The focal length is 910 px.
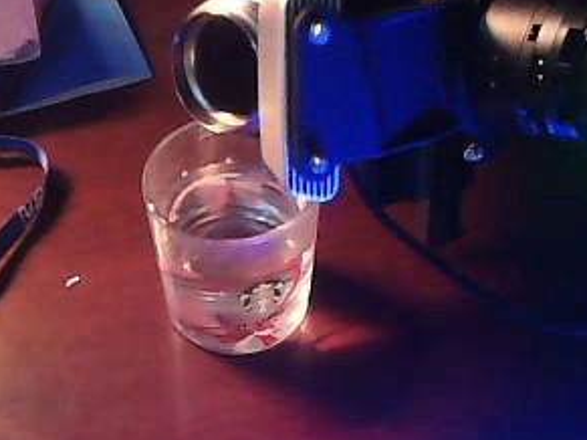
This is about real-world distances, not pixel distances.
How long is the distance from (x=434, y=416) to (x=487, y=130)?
0.137 meters

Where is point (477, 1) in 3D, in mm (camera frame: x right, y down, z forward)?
(65, -78, 349)

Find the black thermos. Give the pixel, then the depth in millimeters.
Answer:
[218, 59], 354 millimeters

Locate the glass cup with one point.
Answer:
(230,243)

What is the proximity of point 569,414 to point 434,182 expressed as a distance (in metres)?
0.131

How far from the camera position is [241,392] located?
430 millimetres

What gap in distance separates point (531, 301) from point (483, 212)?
0.061 m

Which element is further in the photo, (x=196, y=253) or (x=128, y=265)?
(x=128, y=265)

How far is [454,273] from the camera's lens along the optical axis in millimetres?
476

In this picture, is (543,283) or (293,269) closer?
(293,269)

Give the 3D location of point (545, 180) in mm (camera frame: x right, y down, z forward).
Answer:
(138, -21, 527)

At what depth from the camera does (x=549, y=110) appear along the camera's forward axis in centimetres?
34.8

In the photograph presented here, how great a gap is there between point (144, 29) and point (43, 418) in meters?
0.290

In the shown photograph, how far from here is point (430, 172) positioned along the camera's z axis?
39.1 centimetres

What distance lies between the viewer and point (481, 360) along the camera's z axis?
0.448 meters

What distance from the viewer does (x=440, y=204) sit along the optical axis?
1.316 ft

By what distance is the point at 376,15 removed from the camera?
329 millimetres

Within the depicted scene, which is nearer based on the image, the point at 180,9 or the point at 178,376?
the point at 178,376

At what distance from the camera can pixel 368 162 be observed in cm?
39.0
